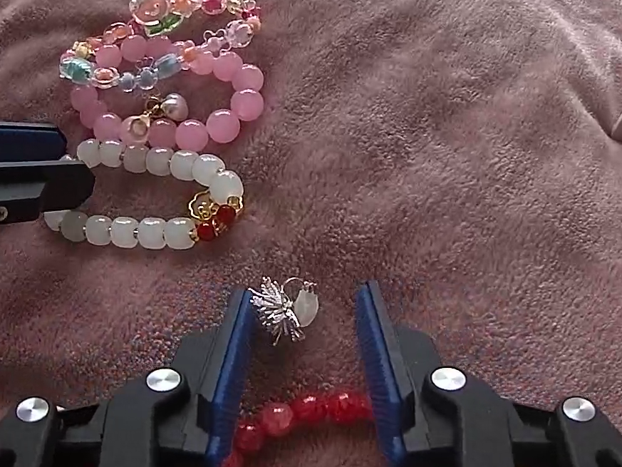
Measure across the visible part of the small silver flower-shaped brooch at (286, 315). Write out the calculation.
Actual span ≈ 1.7 cm
Endpoints: (282, 283), (290, 340)
Span in the image = √((290 - 282)² + (340 - 283)²) = 58 px
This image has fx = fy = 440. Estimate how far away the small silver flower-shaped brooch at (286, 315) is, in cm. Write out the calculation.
Distance from the camera = focal length · actual span / span in the image = 440 · 1.7 / 58 = 12.9 cm
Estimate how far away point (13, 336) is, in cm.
11.3
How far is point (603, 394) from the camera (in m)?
0.103
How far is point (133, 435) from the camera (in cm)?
6.0
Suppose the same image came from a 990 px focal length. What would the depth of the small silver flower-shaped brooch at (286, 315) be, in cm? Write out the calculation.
Distance from the camera = focal length · actual span / span in the image = 990 · 1.7 / 58 = 29.0 cm
